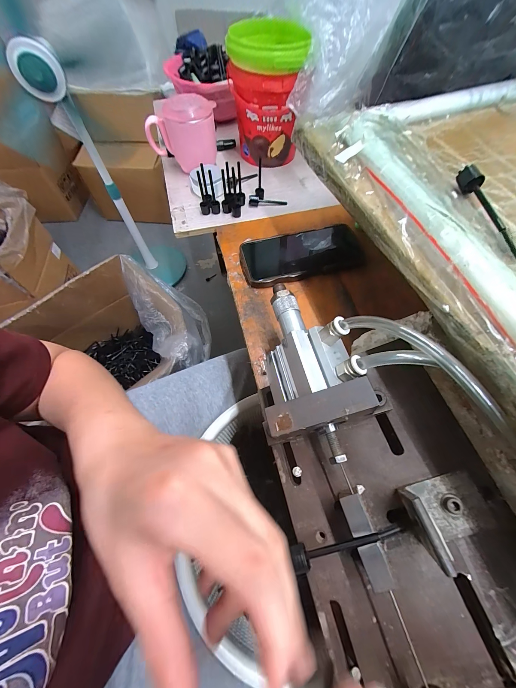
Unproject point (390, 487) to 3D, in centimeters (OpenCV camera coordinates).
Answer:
(10.1, 10.8, 19.0)

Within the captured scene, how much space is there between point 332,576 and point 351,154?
34.6cm

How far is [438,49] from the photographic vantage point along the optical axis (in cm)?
27.1

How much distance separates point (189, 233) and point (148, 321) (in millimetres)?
402

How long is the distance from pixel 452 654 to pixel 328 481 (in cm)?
10.9

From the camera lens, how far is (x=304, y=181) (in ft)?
1.44

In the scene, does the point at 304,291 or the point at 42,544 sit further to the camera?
the point at 304,291

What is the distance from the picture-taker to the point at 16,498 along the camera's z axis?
0.587 feet

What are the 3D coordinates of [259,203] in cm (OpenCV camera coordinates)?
(0.3, -23.2, 40.9)

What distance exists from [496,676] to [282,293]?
27.9 centimetres

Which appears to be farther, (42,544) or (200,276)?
(200,276)

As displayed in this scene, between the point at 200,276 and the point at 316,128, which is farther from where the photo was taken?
the point at 200,276

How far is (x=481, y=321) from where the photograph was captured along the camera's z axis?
0.466 feet

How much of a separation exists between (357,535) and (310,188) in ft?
1.57

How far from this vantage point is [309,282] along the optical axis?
33.1 centimetres

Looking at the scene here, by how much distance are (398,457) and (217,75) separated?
26.89 inches

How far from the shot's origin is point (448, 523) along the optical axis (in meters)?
0.17

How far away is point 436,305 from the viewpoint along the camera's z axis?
15.7 centimetres

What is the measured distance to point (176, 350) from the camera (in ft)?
1.93

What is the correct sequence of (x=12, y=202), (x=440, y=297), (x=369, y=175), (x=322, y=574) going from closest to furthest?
(x=440, y=297) < (x=322, y=574) < (x=369, y=175) < (x=12, y=202)

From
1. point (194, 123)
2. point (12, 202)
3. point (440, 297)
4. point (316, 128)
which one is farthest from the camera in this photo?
point (12, 202)

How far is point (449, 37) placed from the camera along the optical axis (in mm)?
261

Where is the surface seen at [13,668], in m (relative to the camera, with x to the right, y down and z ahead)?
(-0.148, 0.196, 0.156)
